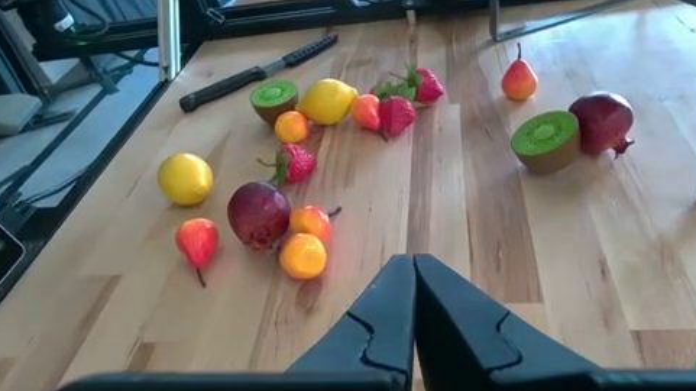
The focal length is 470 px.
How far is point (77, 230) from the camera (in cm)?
40.1
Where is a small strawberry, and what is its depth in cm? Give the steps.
Pixel: (295, 161)
Opposite edges: (275, 173), (310, 152)
Size in the image = √((310 - 275)² + (173 - 152)²) = 41 px
Real size ≈ 3.5 cm
Distance from the camera = focal length · real size / size in the image = 470 · 3.5 / 41 = 40.1 cm
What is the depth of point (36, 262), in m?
0.380
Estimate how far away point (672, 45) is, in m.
0.474
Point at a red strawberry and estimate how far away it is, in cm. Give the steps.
Pixel: (398, 112)
Opposite edges: (396, 95), (399, 133)
Size in the image = √((399 - 396)² + (133 - 95)²) = 38 px
Real size ≈ 3.4 cm
Distance from the camera = focal length · real size / size in the image = 470 · 3.4 / 38 = 42.1 cm
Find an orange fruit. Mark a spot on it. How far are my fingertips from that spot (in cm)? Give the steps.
Where the fingertips would meet: pixel (419, 269), depth ≈ 10.9 cm
Orange fruit: pixel (301, 259), depth ≈ 31.5 cm
Forward = object depth - fingertip depth = 31.5 - 10.9 = 20.6 cm
Right of the fingertips ≈ -5.9 cm
Down from the fingertips ≈ 2.9 cm
Straight-line distance = √(forward² + right² + down²) = √(20.6² + (-5.9)² + 2.9²) = 21.6 cm
